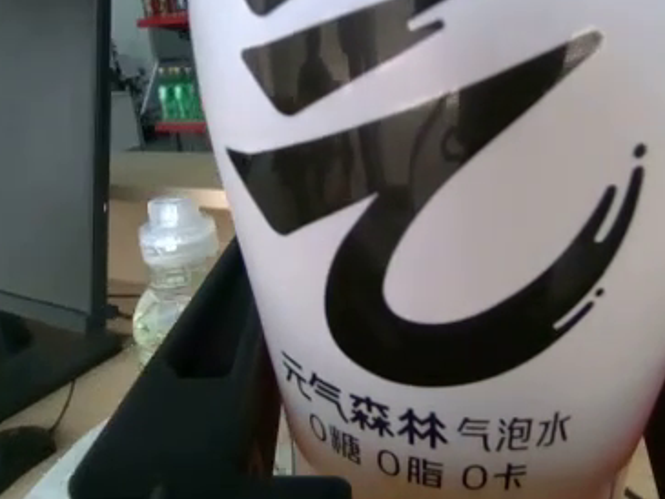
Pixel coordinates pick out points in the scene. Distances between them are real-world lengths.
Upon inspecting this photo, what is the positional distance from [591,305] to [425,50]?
0.03 metres

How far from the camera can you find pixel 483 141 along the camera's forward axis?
5.3cm

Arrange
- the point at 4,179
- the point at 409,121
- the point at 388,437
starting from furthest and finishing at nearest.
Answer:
the point at 4,179 → the point at 388,437 → the point at 409,121

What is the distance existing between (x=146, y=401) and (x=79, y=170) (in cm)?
40.9

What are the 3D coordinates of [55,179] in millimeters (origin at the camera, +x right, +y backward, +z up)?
(-202, -465, 53)

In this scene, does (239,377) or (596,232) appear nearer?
(596,232)

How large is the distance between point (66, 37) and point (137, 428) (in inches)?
17.20

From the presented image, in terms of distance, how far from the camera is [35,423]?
55.8 centimetres

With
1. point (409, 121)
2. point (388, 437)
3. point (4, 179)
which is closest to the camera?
point (409, 121)

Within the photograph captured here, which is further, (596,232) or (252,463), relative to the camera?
(252,463)

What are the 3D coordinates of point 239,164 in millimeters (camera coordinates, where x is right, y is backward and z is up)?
(-10, -67, 9)

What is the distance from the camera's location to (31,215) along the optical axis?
0.49 metres

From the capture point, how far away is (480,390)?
0.223 ft

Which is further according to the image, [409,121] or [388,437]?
[388,437]

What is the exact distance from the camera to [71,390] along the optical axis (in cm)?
60.2

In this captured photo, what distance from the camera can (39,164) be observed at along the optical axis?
0.47m

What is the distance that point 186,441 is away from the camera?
0.07 meters

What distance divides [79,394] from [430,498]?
1.918ft

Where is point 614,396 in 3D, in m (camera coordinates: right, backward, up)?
(0.035, -0.071, -0.018)

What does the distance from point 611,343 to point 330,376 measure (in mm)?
34

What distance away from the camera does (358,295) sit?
0.07m

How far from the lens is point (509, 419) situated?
0.229 feet
